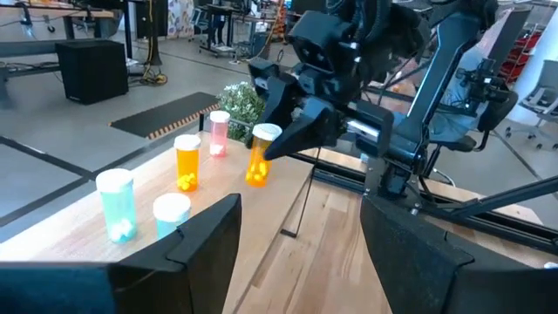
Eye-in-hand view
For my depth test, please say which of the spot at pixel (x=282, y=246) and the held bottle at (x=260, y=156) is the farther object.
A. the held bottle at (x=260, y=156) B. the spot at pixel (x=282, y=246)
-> B
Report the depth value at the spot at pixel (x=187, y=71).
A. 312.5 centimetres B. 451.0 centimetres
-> B
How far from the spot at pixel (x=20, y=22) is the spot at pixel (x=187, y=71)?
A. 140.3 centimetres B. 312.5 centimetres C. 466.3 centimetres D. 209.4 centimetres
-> D
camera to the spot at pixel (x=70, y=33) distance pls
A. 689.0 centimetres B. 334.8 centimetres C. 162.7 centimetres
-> B
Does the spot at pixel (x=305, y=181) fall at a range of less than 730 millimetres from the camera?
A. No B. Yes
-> B
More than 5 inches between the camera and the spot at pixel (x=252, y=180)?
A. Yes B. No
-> A
